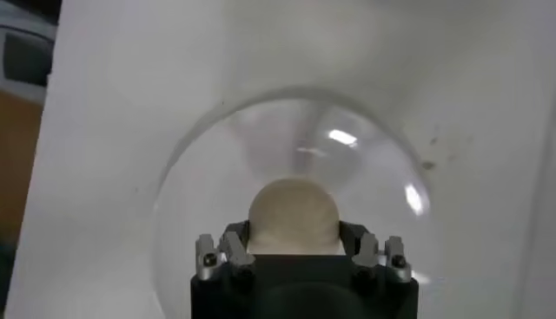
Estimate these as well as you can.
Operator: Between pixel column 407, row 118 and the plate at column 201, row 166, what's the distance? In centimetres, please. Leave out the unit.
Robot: 25.7
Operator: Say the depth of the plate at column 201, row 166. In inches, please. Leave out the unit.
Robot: 12.6
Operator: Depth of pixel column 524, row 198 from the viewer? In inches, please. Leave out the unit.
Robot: 14.8
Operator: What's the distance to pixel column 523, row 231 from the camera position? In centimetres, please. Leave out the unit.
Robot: 37.6
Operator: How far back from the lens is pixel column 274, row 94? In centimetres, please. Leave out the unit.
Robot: 33.8
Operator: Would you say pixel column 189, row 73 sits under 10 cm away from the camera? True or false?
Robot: False.
